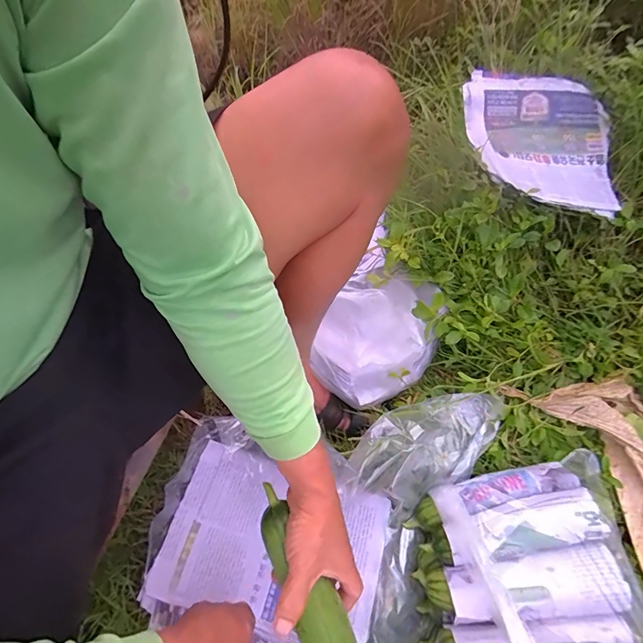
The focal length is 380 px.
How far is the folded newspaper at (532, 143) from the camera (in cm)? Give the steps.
Opposite edges: (465, 129), (610, 129)
True span ≈ 27.3 cm
Apparent span = 610 − 465 = 145 px
Depth = focal length × true span / apparent span = 380 × 27.3 / 145 = 71.5 cm
